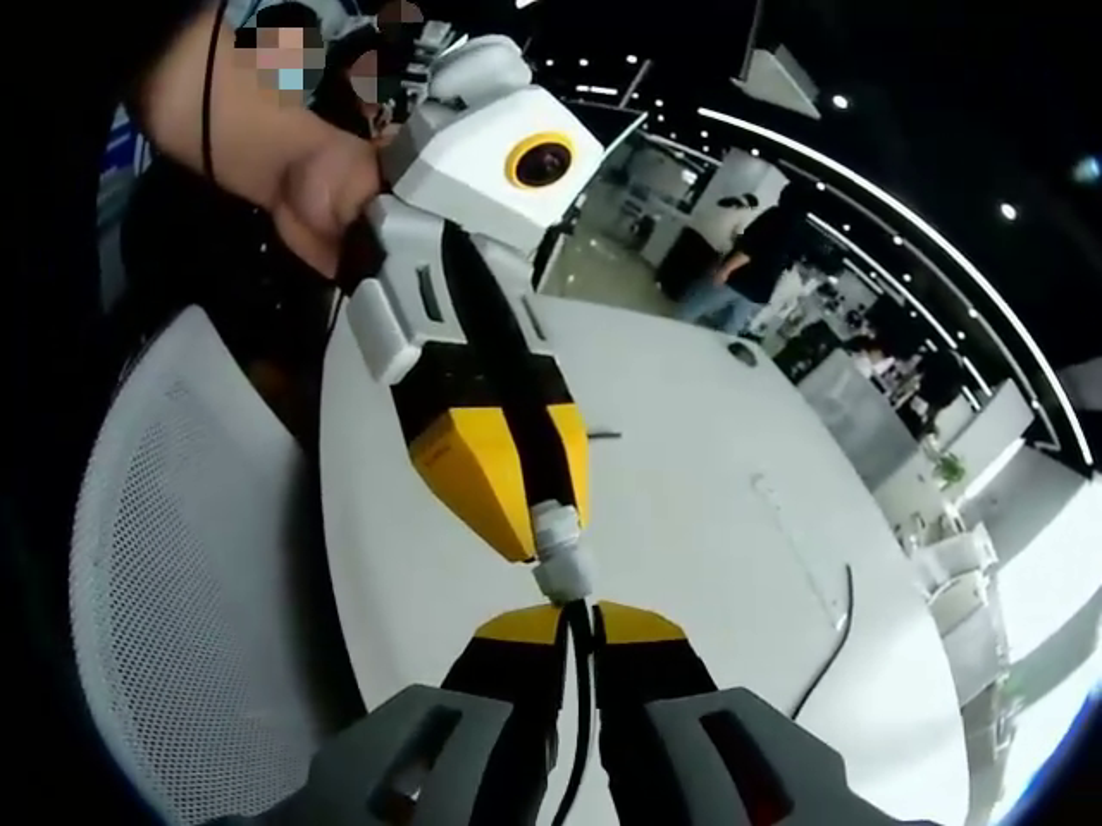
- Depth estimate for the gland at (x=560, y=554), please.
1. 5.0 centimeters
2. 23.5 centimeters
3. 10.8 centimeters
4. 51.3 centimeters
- 3
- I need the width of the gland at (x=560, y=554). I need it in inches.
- 0.6 inches
